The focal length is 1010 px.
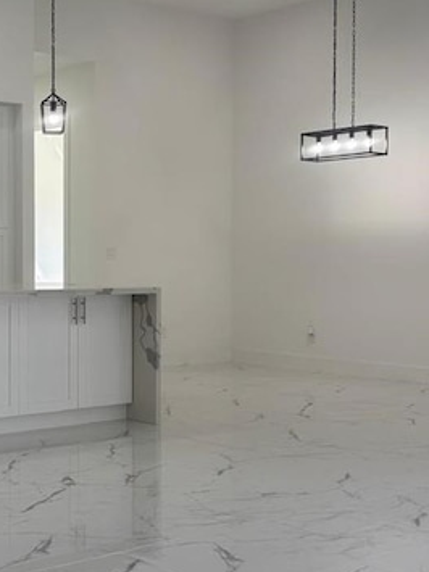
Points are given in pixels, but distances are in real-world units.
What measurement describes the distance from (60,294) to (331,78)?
436 cm

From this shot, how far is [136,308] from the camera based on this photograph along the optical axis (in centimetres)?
636

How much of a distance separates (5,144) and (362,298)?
11.1 feet

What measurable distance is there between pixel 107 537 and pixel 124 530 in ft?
0.36

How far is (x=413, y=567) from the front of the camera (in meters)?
3.53

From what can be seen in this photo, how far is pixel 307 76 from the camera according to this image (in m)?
9.47

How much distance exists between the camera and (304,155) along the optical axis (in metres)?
8.17

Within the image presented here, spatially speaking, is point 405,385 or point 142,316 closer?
point 142,316

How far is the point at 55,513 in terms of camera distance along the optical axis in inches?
163

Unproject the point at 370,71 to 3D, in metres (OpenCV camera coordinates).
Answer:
(1.34, -1.86, 8.92)

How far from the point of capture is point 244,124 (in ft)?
33.2

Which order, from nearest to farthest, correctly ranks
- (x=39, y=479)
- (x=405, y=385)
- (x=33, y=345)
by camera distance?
(x=39, y=479), (x=33, y=345), (x=405, y=385)

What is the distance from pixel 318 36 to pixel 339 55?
1.09ft

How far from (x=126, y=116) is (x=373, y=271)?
8.63ft

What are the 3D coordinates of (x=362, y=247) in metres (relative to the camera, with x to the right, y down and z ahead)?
(1.28, -0.34, 9.05)

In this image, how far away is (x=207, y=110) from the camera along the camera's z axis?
9958 millimetres

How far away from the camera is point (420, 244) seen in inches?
338

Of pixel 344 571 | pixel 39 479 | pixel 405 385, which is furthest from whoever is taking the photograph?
pixel 405 385

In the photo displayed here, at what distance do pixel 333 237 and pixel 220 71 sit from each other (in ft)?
6.98

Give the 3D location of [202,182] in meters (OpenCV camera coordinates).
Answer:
(-0.13, -1.01, 9.94)

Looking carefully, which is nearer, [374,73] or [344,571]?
[344,571]

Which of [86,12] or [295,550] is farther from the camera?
[86,12]

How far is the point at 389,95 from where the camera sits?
8.75m
